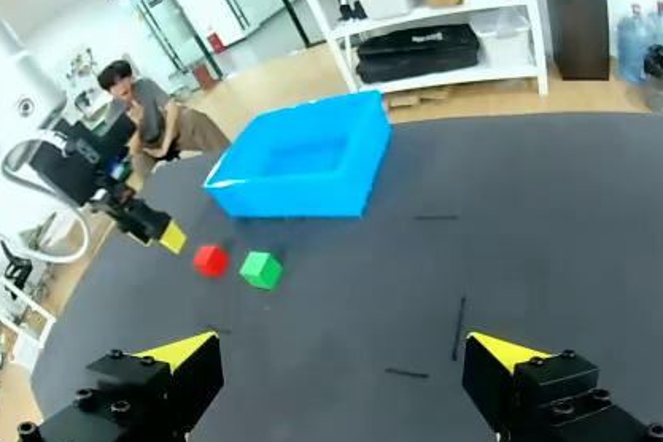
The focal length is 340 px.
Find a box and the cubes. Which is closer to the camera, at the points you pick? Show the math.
Box: pixel (301, 162), depth ≈ 50.7 cm
Cubes: pixel (258, 271), depth ≈ 35.3 cm
Comparison: 35.3 < 50.7
Closer to the camera: cubes
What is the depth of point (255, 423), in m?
0.26
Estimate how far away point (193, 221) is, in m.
0.53
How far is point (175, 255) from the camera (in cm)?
48.8
